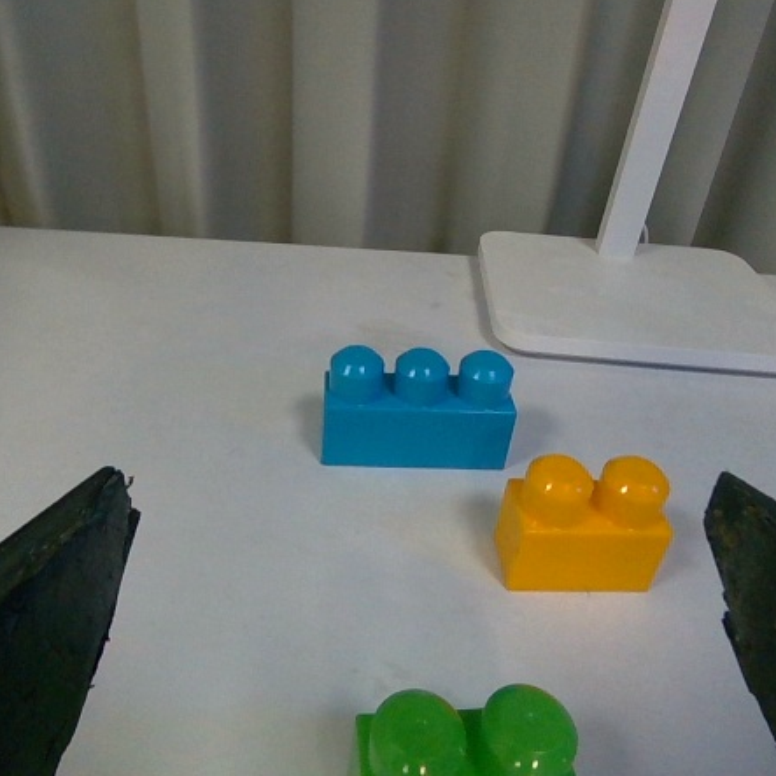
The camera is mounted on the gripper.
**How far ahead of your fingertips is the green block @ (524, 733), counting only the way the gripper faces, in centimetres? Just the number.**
3.8

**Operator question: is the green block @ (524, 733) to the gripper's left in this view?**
No.

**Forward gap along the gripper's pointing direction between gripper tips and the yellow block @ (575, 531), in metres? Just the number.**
0.132

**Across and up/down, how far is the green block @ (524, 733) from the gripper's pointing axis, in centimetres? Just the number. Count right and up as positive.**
[4.0, -11.9]

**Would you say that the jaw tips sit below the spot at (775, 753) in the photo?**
No.

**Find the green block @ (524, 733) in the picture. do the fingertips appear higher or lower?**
Higher.

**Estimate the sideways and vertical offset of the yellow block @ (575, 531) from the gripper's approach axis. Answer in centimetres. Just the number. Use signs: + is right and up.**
[8.3, -13.3]

